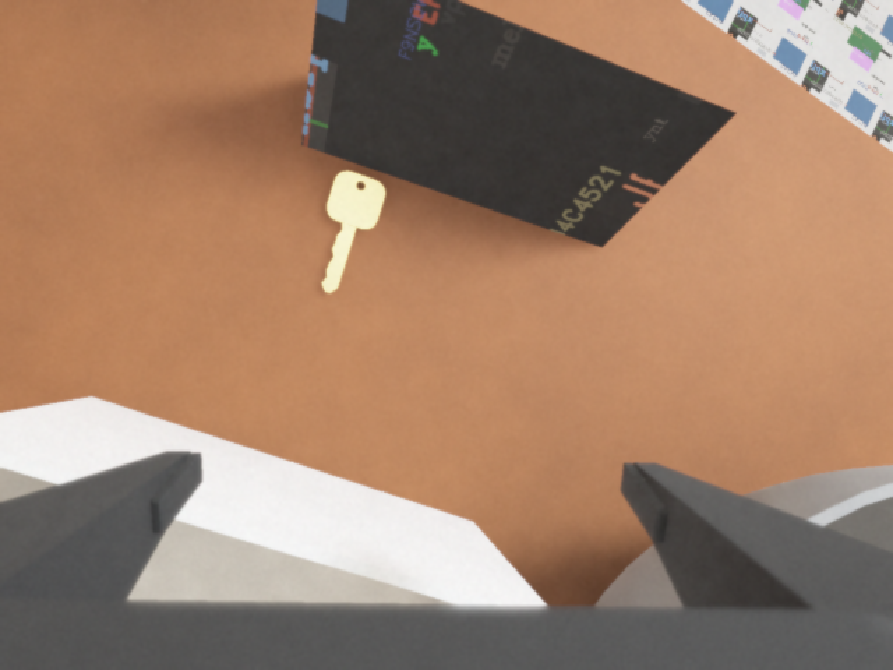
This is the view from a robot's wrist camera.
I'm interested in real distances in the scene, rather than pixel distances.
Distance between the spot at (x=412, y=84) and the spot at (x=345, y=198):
0.06m
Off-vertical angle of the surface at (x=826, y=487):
8 deg
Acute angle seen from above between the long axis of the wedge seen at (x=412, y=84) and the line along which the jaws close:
14 deg
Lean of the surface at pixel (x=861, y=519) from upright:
32 deg
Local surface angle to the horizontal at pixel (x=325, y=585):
0 deg
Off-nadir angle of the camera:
11 deg
